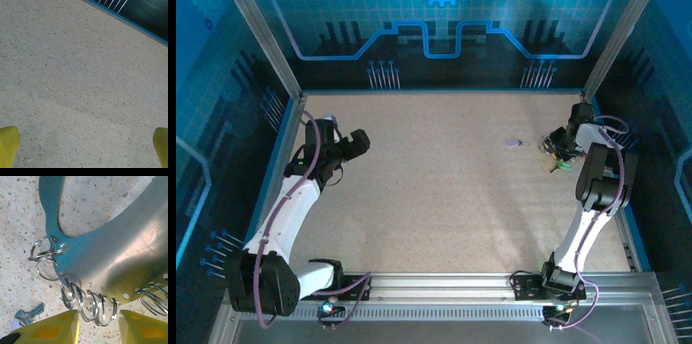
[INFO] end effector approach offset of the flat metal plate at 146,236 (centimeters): 2.2
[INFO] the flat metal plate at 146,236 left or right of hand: right
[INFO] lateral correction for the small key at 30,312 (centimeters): left by 7.0
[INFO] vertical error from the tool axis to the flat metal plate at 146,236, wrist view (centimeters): up by 4.5
